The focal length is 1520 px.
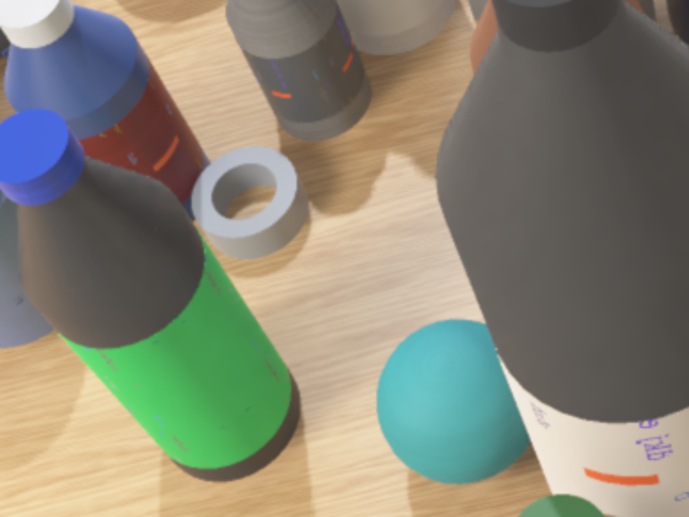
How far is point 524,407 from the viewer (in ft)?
1.59

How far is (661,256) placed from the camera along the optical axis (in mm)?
383

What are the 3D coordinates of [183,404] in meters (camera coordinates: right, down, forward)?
(-0.062, 0.057, 0.598)

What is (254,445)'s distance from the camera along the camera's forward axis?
0.64 m

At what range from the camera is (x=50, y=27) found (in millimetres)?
638

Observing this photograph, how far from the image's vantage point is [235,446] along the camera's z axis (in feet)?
2.08

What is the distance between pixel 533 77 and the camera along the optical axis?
1.188ft

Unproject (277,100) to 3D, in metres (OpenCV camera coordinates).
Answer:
(-0.031, -0.075, 0.724)

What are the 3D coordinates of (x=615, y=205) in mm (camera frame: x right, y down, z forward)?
(67, -13, 375)

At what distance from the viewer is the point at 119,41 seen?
26.20 inches

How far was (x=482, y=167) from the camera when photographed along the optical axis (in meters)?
0.39

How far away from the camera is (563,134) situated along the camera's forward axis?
1.204 ft
